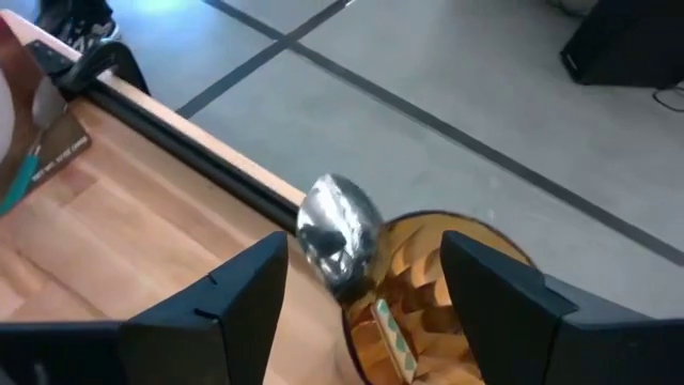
**Guess how far the spot at [556, 198] is from the lens.**
about 56.4 inches

**Which has more distance from the camera: the spot at [504, 289] or the spot at [160, 64]?**
the spot at [160, 64]

**Would you say the spot at [475, 287] lies more than 8 inches from where the camera is?**
no

**How far from the camera would you say the spot at [228, 233] is?**
about 12.2 inches

**Estimate the true distance between the spot at [160, 64] and the spot at [475, 287].**
about 73.2 inches

